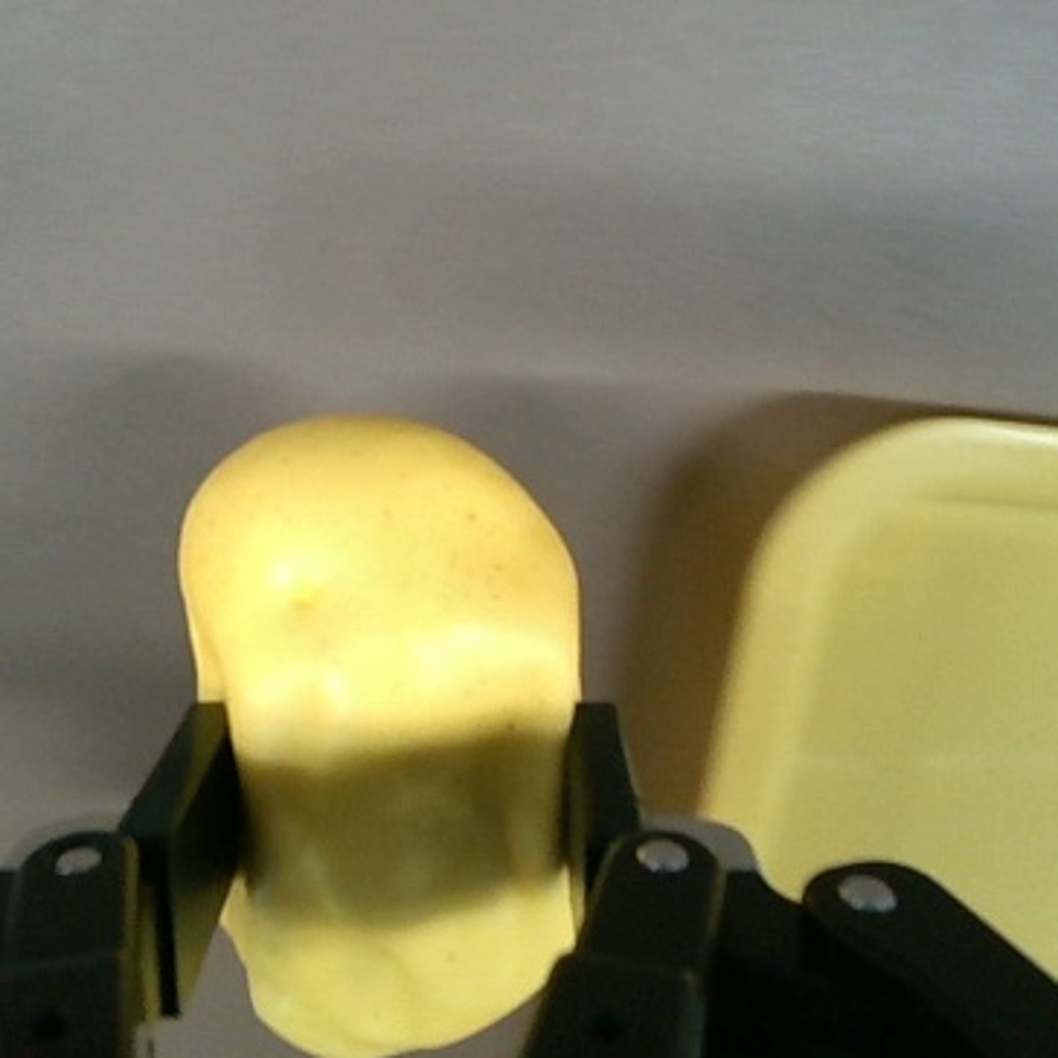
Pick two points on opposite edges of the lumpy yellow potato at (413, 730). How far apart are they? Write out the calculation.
Real size ≈ 4.2 cm
Opposite edges: (235, 753), (570, 711)
Size in the image = sqrt((570 - 235)^2 + (753 - 711)^2) = 338 px
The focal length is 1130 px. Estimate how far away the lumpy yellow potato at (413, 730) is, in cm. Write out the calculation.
Distance = focal length * real size / size in the image = 1130 * 4.2 / 338 = 14.0 cm
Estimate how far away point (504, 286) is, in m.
0.21
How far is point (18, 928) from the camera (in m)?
0.10
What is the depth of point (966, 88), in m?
0.21
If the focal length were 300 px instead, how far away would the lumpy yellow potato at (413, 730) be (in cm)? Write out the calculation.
Distance = focal length * real size / size in the image = 300 * 4.2 / 338 = 3.7 cm
